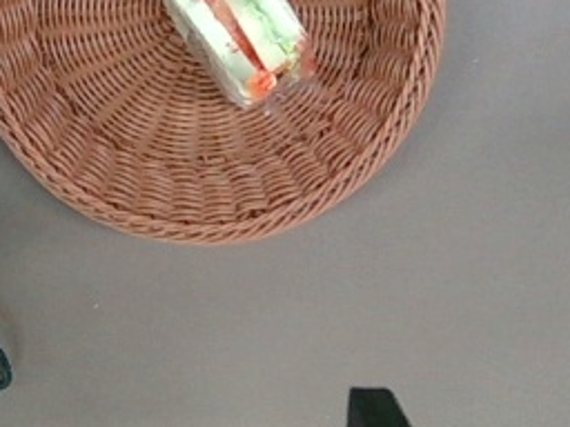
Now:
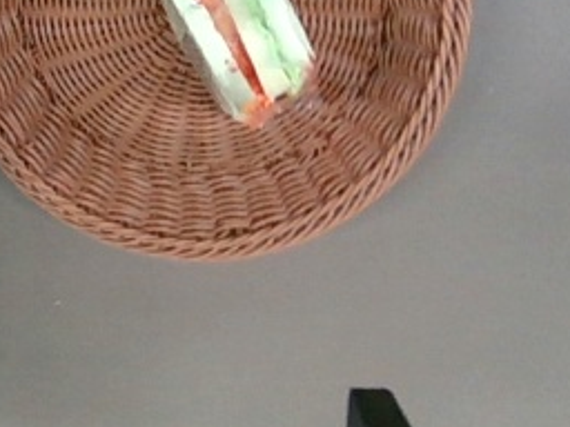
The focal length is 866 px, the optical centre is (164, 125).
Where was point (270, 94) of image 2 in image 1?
[270, 68]
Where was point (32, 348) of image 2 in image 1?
[76, 352]
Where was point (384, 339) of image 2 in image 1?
[407, 308]
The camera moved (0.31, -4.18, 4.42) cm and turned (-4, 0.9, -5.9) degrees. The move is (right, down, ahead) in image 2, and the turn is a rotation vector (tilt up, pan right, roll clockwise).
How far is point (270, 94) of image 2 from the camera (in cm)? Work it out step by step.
In image 1: (270, 68)
Lens distortion: small
Corrected for the turn = (270, 68) rotated by (4, -0.9, 5.9) degrees = (265, 18)
Shift in y = 18 - 94 = -76 px
Pixels from centre = 18 - 125 = -107 px
Depth = (focal length · move down - pixels from centre · move ahead) / shift = (866 · (-4.18) - (-107) · 4.42) / (-76) = (-3619.88 - (-472.94)) / (-76) = -3146.94 / (-76) = 41.4 cm
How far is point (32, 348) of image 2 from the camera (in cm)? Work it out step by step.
In image 1: (76, 352)
Lens distortion: small
Corrected for the turn = (76, 352) rotated by (4, -0.9, 5.9) degrees = (44, 278)
Shift in y = 278 - 348 = -70 px
Pixels from centre = 278 - 125 = 153 px
Depth = (focal length · move down - pixels from centre · move ahead) / shift = (866 · (-4.18) - 153 · 4.42) / (-70) = (-3619.88 - 676.26) / (-70) = -4296.14 / (-70) = 61.4 cm
